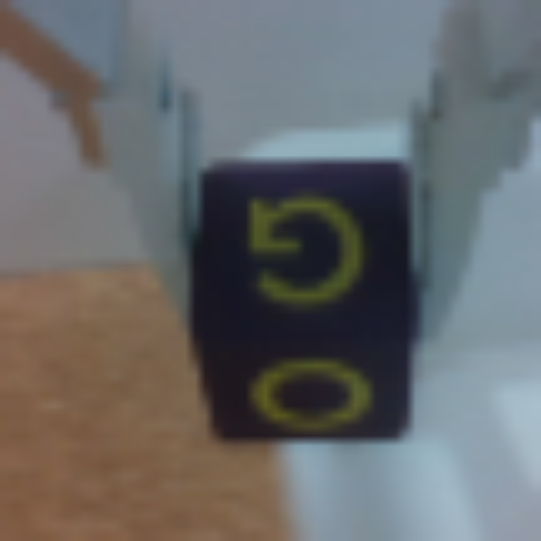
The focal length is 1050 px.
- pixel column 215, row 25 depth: 406 mm
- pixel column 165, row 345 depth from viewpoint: 415 mm
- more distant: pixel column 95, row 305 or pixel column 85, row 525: Pixel column 95, row 305
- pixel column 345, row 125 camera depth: 444 mm
